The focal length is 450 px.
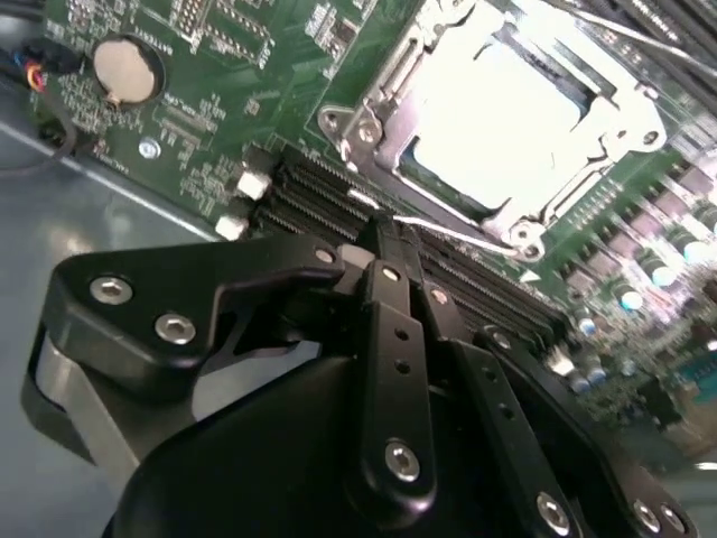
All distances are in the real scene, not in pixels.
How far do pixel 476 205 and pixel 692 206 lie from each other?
7.9 cm

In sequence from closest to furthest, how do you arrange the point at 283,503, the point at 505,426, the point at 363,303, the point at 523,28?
the point at 283,503 < the point at 505,426 < the point at 363,303 < the point at 523,28

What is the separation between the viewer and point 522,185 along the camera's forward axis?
0.16 m

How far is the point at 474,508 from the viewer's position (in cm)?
6.8

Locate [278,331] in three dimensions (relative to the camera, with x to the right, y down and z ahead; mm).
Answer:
(-19, 15, 106)

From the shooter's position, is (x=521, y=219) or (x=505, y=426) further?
(x=521, y=219)

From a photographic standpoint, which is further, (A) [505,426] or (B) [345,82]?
(B) [345,82]

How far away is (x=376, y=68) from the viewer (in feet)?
0.47

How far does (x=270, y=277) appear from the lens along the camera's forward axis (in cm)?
9.4

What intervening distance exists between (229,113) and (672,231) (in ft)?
0.56

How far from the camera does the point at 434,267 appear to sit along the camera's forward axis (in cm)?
18.4

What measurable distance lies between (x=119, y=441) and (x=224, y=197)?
125 mm

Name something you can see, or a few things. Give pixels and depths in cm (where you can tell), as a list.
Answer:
- coin battery [127, 70]: 14.5 cm
- thin wire locking lever [465, 234]
- cpu cover [380, 103]: 14.5 cm

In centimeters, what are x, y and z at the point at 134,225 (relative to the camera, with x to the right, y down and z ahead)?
(-8.2, -1.5, 16.3)

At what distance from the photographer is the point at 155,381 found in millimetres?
66

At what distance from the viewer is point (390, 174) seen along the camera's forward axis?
6.25 inches

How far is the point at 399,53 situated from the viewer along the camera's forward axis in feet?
0.45

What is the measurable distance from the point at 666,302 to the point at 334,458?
18.2 centimetres
